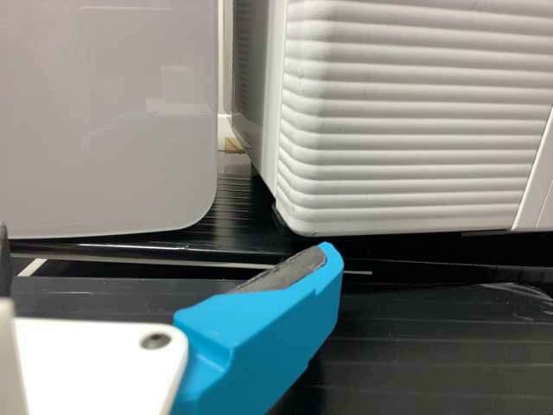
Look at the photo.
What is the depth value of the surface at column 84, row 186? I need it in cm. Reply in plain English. From the lens, the surface at column 84, row 186 is about 26.9 cm away.
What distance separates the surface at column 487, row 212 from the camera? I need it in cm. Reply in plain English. The surface at column 487, row 212 is at a depth of 26.8 cm.
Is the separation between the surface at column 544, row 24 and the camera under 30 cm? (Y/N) Y
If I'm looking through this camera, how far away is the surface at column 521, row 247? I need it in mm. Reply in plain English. The distance between the lens and the surface at column 521, row 247 is 328 mm.
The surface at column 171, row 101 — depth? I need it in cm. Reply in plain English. Along the camera's viewing axis, the surface at column 171, row 101 is 25.6 cm out.
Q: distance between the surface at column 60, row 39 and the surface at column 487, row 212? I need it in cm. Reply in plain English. The real-world distance between the surface at column 60, row 39 and the surface at column 487, row 212 is approximately 29.0 cm.
